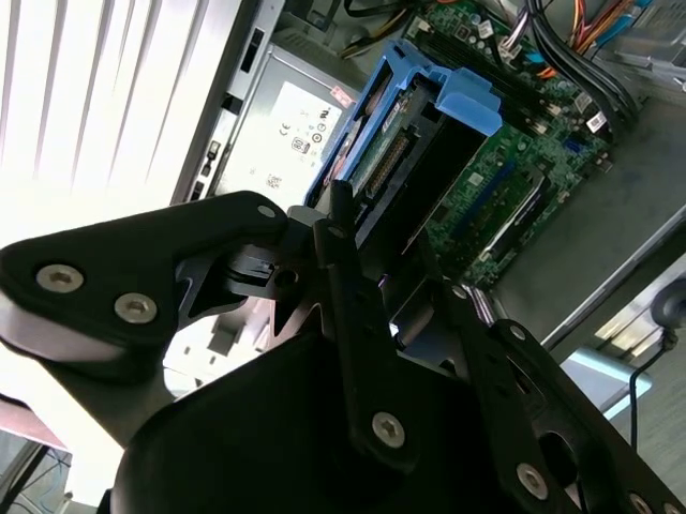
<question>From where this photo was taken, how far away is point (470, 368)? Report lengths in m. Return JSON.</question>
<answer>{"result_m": 0.092}</answer>
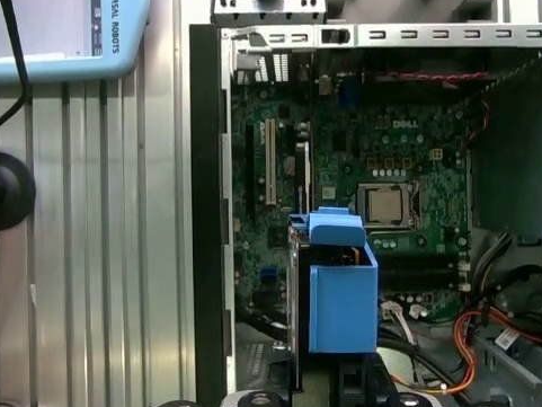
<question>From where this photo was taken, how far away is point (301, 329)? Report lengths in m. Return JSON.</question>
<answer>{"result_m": 0.133}</answer>
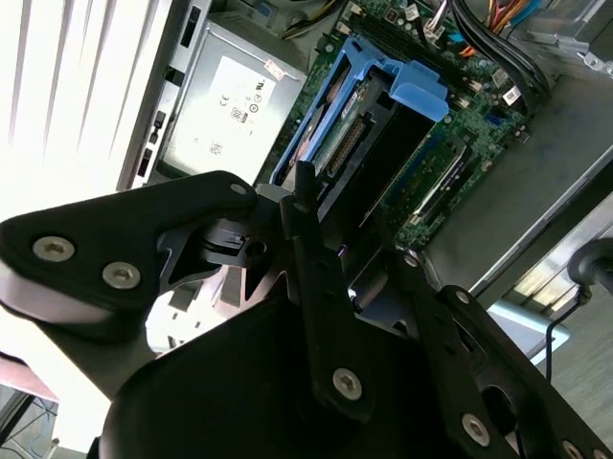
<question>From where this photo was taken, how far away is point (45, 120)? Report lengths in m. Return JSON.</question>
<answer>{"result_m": 0.460}</answer>
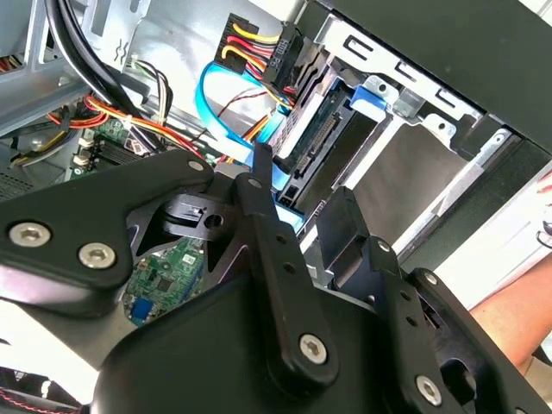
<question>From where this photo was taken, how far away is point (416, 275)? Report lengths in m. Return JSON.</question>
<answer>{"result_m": 0.118}</answer>
